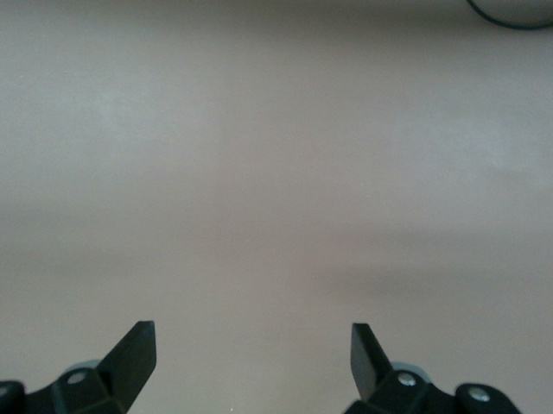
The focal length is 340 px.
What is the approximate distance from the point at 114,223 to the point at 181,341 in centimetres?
24.7

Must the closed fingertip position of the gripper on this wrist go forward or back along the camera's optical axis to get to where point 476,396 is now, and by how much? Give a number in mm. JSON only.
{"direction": "back", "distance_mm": 70}

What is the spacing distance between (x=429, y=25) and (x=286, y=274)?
0.483 metres

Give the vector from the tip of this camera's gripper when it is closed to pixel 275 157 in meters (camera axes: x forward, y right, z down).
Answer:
(0.408, 0.005, -0.147)

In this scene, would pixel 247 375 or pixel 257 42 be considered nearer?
pixel 257 42

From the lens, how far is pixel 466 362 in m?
0.628

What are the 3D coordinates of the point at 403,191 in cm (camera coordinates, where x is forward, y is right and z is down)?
(58.2, 21.8, -2.9)

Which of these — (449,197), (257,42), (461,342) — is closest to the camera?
(257,42)

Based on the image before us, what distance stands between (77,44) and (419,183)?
0.618 m

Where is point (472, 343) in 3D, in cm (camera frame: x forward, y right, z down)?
(62.2, 36.4, 25.5)

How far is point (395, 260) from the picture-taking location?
59.9 centimetres

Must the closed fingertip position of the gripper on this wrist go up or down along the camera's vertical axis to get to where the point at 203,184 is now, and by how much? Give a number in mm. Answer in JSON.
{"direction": "up", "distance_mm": 102}

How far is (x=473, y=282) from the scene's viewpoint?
23.85 inches

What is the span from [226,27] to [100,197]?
0.359 metres

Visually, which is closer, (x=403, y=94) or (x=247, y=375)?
(x=403, y=94)

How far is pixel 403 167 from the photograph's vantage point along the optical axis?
57.6 centimetres

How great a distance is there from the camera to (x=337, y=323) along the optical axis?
2.019ft

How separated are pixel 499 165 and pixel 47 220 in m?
0.797

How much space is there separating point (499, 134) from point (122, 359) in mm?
653

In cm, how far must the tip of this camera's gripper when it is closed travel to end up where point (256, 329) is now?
48.1

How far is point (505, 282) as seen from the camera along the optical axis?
1.990 ft

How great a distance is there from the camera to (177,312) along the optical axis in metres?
0.610

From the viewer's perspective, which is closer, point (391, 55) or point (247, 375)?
point (391, 55)

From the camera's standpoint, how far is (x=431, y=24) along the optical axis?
21.35 inches

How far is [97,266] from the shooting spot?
0.596 metres

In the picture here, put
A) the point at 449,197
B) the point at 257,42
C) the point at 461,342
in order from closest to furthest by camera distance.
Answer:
1. the point at 257,42
2. the point at 449,197
3. the point at 461,342

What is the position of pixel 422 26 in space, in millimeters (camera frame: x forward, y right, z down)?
(543, 236, -299)
